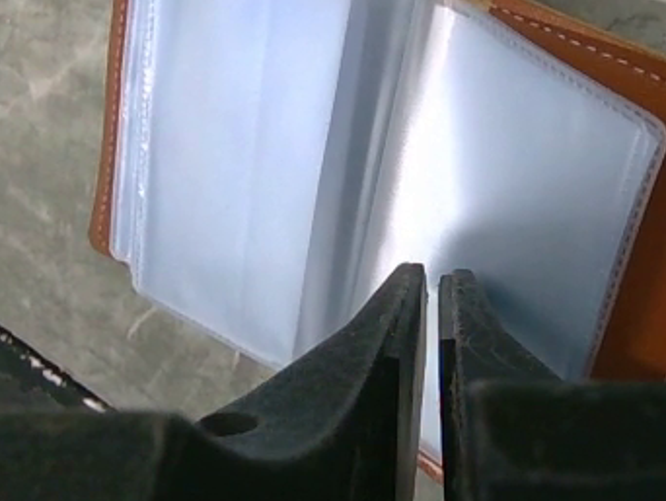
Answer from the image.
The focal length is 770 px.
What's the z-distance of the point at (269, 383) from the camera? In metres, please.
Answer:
0.094 metres
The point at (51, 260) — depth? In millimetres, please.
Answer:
257 millimetres
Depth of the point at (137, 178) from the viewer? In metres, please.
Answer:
0.187 metres
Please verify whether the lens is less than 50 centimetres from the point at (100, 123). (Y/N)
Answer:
Y
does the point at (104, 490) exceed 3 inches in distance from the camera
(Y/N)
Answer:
N
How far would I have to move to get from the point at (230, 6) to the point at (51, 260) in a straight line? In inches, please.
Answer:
5.1 inches
